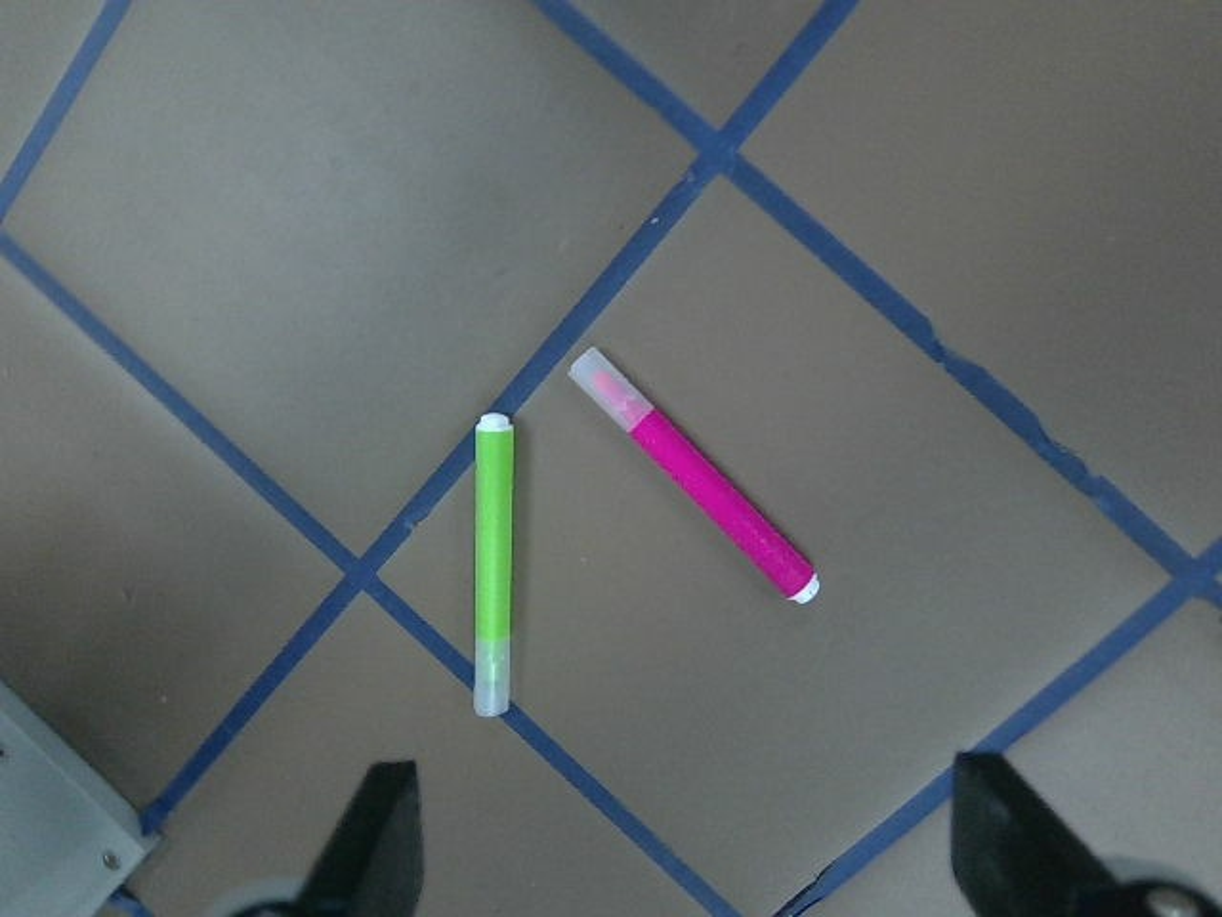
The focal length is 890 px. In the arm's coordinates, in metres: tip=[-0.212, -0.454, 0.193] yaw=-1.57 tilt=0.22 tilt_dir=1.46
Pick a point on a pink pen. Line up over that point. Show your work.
Pink pen: at (600, 381)
Where the gripper would land: (755, 557)
Error right in the picture ≈ -0.061 m
Error up in the picture ≈ 0.072 m
Picture right, in the arm's axes = (cos(yaw), sin(yaw)) = (cos(-1.57), sin(-1.57)) = (0.001, -1.000)
Picture up, in the arm's axes = (-sin(yaw), cos(yaw)) = (1.000, 0.001)
Move = error right * picture right + error up * picture up = -0.061 * (0.001, -1.000) + 0.072 * (1.000, 0.001) = (0.072, 0.061) m
New position = tip + move = (-0.212, -0.454) + (0.072, 0.061) = (-0.140, -0.393) m
Length of the move = sqrt(0.072^2 + 0.061^2) = 0.094 m
Already lined up (within 0.02 m)? 0.094 >= 0.02, so no
